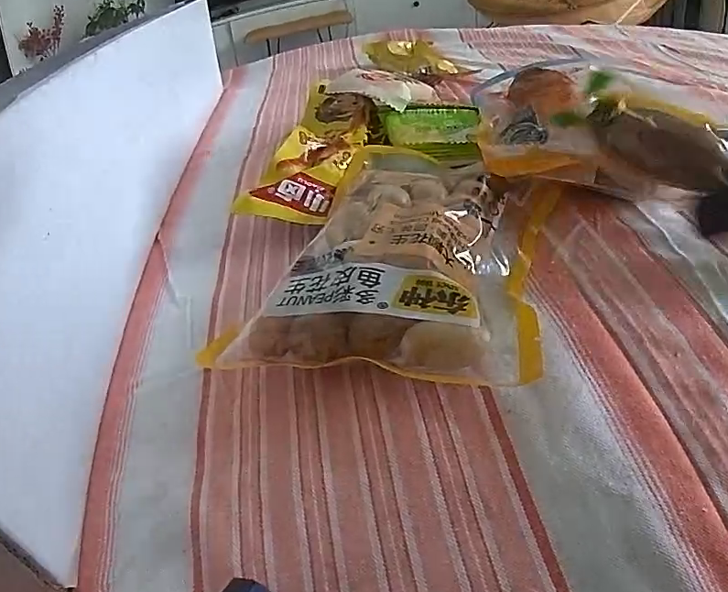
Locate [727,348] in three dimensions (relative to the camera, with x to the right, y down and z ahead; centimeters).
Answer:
(10.7, 1.2, 14.3)

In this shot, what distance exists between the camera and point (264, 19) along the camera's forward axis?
2.473 meters

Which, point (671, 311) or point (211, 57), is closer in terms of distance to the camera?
point (671, 311)

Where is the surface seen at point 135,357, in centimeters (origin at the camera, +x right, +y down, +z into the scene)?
(-8.5, 1.8, 19.5)

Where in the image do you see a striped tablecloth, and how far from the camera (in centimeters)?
[505,572], 10.5 centimeters

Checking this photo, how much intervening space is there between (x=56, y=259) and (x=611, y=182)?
20.1cm

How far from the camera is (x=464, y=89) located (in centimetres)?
38.0

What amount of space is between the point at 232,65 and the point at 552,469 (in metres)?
2.802

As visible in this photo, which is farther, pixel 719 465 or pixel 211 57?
pixel 211 57

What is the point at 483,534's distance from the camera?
113mm

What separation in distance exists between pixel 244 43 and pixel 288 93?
7.688 ft

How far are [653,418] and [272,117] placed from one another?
0.346 metres

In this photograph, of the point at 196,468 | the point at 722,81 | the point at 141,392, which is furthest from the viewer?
the point at 722,81

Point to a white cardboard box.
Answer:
[1, 304]

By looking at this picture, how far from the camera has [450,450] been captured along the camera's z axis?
0.440ft

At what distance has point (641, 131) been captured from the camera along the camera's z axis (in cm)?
18.2

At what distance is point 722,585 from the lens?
0.088 meters

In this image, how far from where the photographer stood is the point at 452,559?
11.0cm

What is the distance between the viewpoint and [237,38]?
2.502 meters
